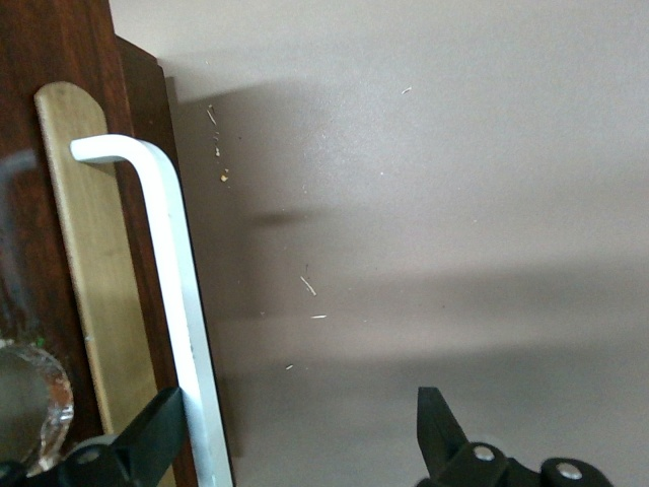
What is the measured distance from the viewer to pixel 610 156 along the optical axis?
23.7 cm

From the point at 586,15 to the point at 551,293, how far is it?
168 millimetres

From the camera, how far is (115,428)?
0.486 feet

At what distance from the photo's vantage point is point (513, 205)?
0.826ft

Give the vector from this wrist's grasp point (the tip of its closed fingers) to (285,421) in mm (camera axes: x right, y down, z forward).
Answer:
(-23, 73, 141)

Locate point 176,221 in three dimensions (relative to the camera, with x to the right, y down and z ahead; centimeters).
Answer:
(-5.4, -0.9, 14.1)

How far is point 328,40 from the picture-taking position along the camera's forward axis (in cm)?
26.1

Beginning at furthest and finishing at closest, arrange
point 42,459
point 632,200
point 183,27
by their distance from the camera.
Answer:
point 183,27
point 632,200
point 42,459

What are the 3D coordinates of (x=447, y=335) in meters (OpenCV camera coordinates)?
(0.083, 0.060, 0.271)

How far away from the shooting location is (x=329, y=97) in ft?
0.872

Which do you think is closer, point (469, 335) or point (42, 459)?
point (42, 459)

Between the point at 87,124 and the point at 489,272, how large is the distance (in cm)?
23.8

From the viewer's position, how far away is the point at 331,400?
0.295 metres

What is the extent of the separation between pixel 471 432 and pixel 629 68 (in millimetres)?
253

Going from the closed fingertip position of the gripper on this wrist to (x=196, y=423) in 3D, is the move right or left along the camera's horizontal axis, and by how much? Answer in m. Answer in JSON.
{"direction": "left", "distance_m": 0.038}

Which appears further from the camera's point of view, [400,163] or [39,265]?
[400,163]

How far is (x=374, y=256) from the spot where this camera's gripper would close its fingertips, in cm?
13.1

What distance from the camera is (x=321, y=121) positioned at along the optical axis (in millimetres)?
269

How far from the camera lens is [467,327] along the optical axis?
268mm

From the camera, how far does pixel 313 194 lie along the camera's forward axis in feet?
0.908

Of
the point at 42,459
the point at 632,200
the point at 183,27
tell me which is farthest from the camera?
the point at 183,27

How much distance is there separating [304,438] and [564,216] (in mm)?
244

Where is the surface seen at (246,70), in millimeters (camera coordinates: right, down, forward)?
(-57, -124, 274)

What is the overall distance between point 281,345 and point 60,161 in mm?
197

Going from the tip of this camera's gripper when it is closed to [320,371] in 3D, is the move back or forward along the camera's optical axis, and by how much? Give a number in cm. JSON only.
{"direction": "forward", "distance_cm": 13.0}

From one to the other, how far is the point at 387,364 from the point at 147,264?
0.182 metres

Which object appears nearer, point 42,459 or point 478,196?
point 42,459
